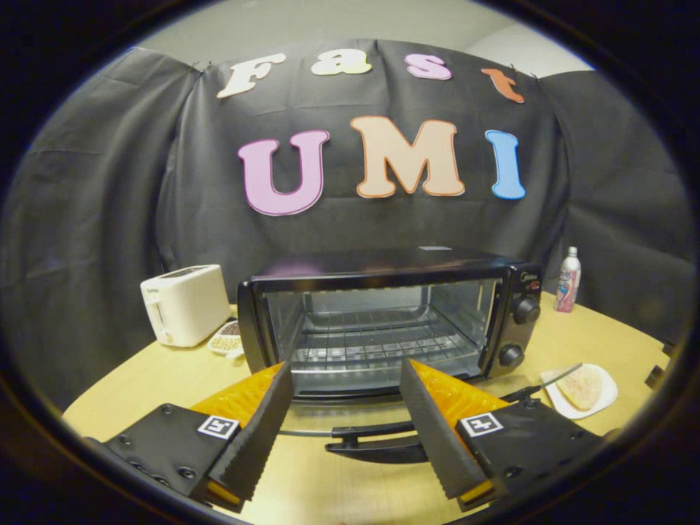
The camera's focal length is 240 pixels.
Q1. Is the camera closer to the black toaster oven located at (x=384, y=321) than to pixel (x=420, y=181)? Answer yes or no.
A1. Yes

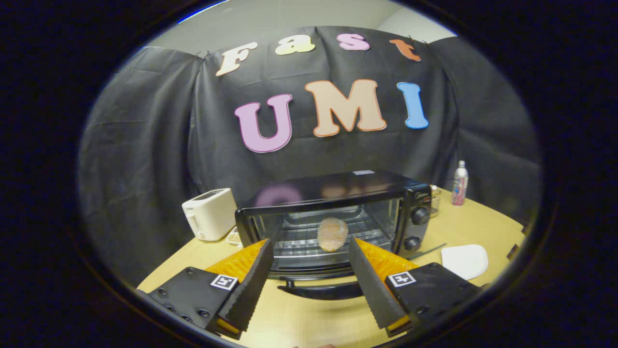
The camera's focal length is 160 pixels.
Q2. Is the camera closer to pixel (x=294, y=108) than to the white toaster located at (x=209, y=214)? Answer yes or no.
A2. No

